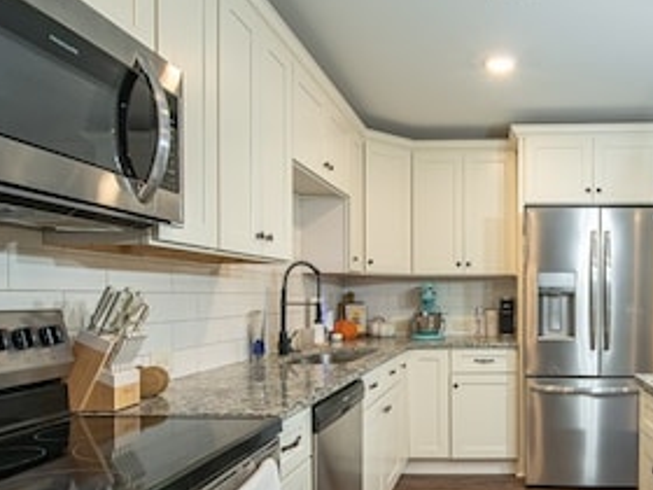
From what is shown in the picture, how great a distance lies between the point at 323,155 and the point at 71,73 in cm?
175

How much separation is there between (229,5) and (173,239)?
0.88 m

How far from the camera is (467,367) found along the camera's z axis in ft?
11.2

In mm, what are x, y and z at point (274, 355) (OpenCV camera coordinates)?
(-216, 591, 2917)

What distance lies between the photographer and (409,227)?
384 cm

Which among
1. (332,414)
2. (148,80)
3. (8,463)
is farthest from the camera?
(332,414)

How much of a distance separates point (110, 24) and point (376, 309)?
2987 millimetres

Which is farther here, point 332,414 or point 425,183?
point 425,183

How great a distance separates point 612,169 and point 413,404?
2049mm

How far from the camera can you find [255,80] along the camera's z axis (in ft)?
7.46

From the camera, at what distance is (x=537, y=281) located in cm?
314

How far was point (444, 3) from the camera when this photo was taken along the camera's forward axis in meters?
2.27

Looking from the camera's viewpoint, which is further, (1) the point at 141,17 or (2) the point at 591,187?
(2) the point at 591,187

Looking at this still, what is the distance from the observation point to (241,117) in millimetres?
2166

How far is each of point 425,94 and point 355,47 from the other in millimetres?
637

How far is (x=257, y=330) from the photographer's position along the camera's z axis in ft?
9.47

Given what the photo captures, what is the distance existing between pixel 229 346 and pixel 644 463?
73.4 inches

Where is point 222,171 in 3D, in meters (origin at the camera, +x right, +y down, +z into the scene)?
(-0.30, -0.23, 2.03)

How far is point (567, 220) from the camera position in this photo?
311 cm

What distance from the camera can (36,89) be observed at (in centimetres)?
126

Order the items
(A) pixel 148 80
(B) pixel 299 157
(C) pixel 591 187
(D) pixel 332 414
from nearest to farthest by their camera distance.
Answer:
1. (A) pixel 148 80
2. (D) pixel 332 414
3. (B) pixel 299 157
4. (C) pixel 591 187

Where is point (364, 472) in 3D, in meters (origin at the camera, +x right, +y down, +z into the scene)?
(0.20, 1.04, 2.38)

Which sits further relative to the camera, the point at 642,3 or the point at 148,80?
the point at 642,3
